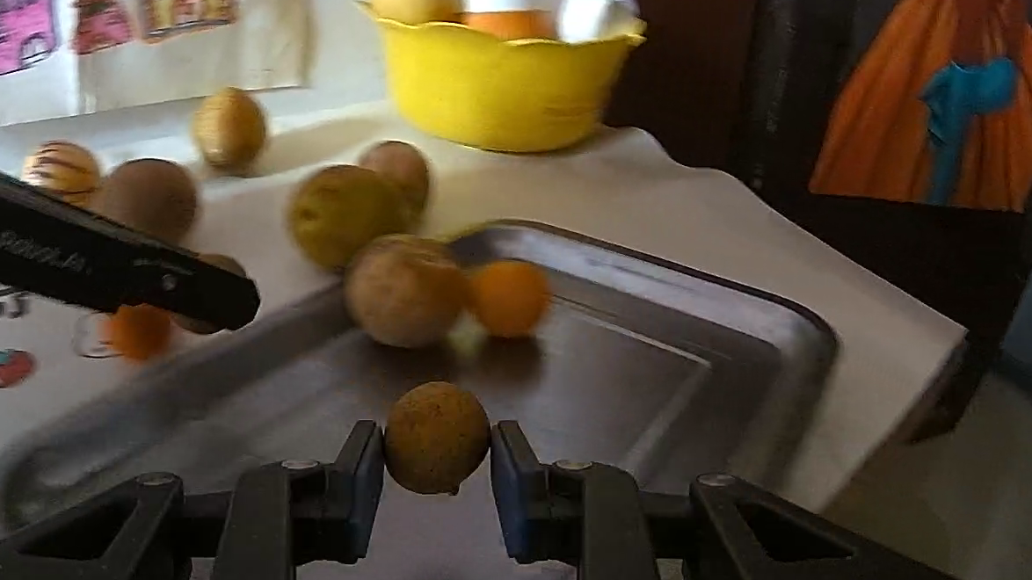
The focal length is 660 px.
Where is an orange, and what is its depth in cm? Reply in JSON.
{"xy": [509, 290], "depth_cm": 26.3}
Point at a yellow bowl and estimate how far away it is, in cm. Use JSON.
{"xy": [475, 88], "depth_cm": 42.3}
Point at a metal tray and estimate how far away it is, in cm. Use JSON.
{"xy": [660, 370], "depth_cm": 25.4}
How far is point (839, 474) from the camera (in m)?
0.214
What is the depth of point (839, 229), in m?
0.750
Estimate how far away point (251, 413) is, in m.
0.232
